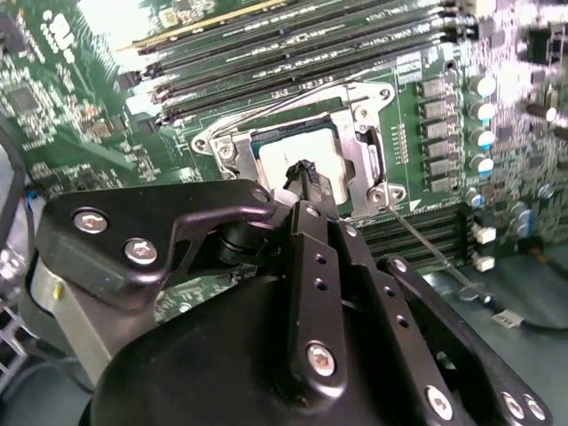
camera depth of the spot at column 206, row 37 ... 15 centimeters
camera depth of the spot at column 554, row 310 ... 18 centimeters
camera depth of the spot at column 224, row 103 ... 17 centimeters
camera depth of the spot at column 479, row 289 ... 21 centimeters
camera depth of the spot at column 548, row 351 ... 17 centimeters
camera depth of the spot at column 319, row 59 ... 16 centimeters
